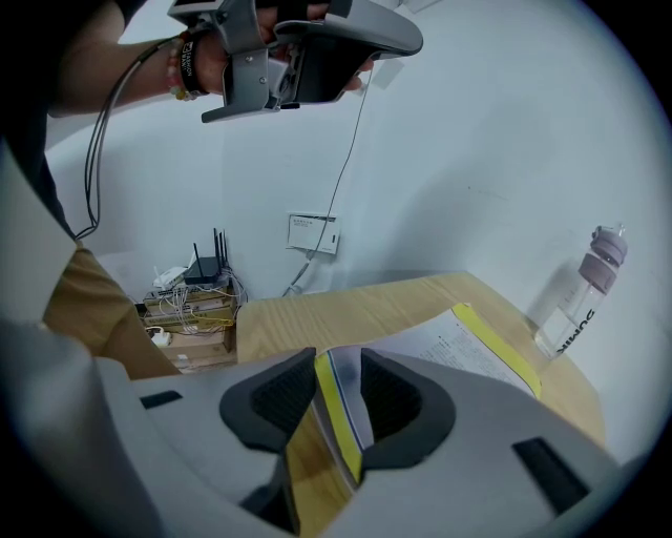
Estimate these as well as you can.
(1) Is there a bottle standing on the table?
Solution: Yes, a bottle is standing on the table's right side.
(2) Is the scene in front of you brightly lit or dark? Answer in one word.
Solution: Bright
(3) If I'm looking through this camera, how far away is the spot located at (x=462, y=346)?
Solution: 6.1 inches
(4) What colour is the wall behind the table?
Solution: White.
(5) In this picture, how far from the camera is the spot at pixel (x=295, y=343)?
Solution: 5.6 inches
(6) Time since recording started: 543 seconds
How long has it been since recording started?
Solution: 543 seconds.
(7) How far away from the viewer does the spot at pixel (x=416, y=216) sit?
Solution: 23.8 inches
